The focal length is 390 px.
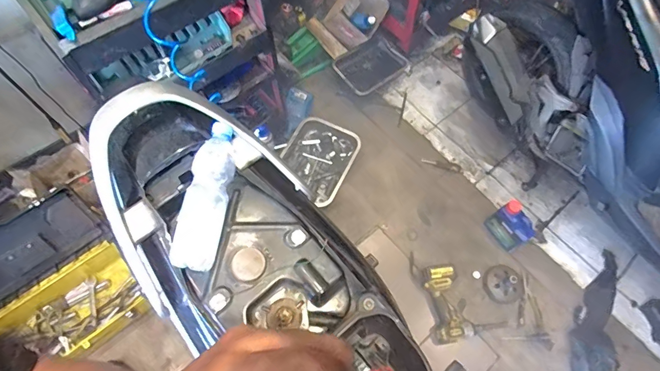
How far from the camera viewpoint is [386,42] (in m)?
1.84

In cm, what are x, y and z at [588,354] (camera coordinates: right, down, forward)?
(92.0, 60.4, 140.7)

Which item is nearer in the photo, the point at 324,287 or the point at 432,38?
the point at 324,287

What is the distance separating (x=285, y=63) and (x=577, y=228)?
1428 mm

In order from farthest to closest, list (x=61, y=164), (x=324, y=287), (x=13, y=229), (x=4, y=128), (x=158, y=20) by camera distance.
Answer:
(x=61, y=164) > (x=4, y=128) > (x=13, y=229) > (x=158, y=20) > (x=324, y=287)

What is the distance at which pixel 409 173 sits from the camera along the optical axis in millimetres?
1730

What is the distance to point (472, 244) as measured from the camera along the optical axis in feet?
5.25

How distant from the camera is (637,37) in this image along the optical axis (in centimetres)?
103.1

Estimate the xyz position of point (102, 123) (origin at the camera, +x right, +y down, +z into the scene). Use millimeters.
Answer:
(-379, -104, 658)

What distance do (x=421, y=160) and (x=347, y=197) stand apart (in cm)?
39.2

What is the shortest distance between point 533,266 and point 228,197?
1.36 meters

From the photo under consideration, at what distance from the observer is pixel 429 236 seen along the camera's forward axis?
61.78 inches

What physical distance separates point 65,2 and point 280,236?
792 mm

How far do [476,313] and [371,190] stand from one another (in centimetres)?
61.1

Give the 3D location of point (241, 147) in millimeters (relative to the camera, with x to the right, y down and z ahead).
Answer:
(-165, -70, 732)

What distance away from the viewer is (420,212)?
62.65 inches

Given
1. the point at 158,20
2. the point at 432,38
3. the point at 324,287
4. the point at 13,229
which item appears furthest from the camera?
the point at 432,38

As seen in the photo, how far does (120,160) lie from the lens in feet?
2.30

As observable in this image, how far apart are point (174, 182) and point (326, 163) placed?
3.262ft

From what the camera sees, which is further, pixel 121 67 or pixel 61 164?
pixel 61 164

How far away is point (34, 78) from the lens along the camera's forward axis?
1401 mm

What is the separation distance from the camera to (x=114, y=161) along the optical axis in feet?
2.28

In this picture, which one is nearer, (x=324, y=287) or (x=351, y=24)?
(x=324, y=287)
